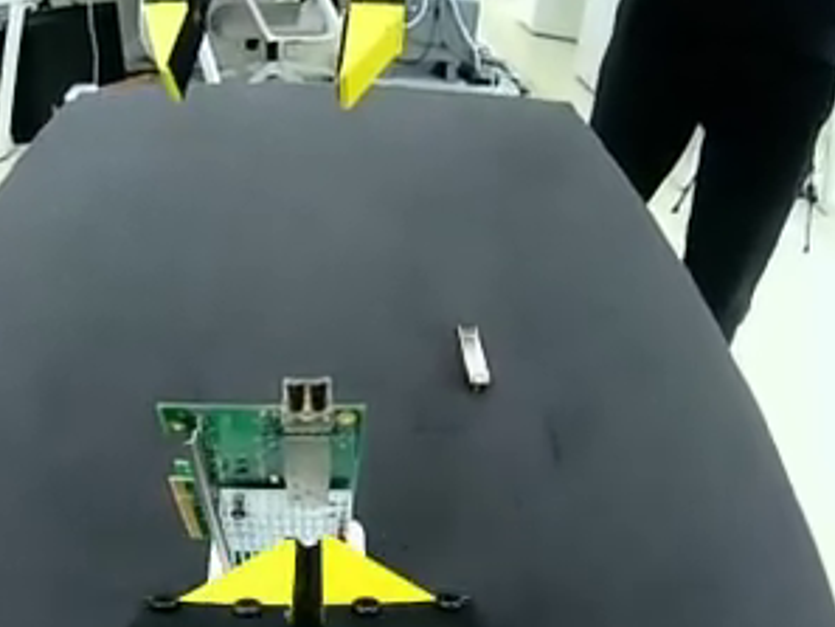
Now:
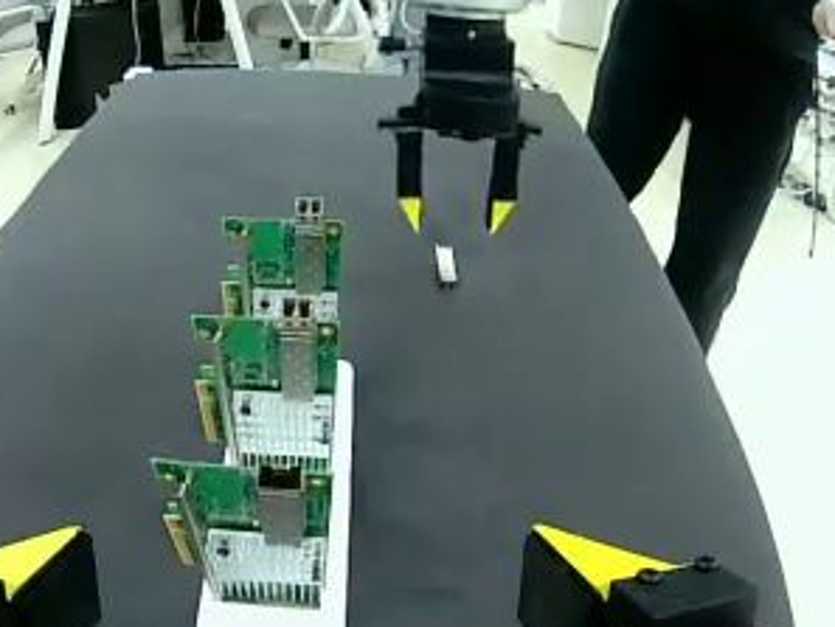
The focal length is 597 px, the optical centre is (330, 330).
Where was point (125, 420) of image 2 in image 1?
[63, 604]
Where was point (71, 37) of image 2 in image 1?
[27, 45]
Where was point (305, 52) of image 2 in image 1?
[272, 52]
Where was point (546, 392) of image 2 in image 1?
[610, 532]
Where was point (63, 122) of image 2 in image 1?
[20, 135]
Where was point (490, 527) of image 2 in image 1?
out of view
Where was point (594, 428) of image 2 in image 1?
[668, 576]
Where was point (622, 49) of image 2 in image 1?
[629, 47]
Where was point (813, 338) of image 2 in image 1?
[814, 340]
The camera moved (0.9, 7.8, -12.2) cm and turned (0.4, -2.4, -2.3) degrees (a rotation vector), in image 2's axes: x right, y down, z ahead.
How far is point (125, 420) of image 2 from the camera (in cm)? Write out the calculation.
Same point in image 1: (63, 604)
Lens distortion: too large to triangulate
Depth ≈ 39.3 cm
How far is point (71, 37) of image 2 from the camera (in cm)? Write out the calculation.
Same point in image 1: (27, 45)
Lens distortion: too large to triangulate
Depth ≈ 226.9 cm
